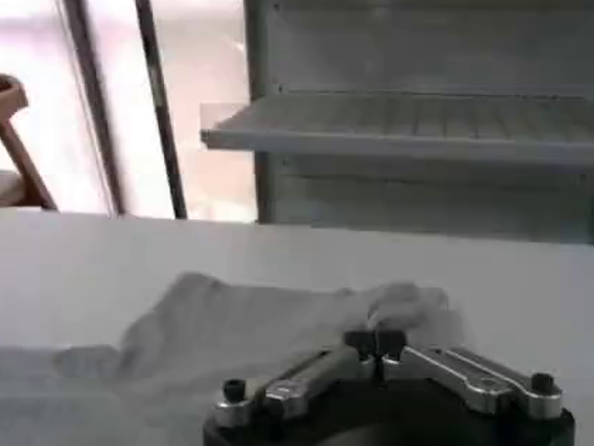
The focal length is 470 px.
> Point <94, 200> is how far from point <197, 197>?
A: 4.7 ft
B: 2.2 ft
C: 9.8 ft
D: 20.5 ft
B: 2.2 ft
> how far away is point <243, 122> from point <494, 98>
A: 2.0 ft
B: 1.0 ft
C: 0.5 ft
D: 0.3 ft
A: 2.0 ft
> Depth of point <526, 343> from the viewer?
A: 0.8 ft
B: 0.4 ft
A: 0.8 ft
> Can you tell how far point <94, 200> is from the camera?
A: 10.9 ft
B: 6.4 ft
B: 6.4 ft
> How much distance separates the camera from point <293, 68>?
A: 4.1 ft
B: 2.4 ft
A: 4.1 ft
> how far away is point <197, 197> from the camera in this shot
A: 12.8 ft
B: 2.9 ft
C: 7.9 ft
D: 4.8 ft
D: 4.8 ft
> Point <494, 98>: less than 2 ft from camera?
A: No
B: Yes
A: No
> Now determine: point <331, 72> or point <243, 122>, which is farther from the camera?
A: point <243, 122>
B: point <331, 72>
B: point <331, 72>
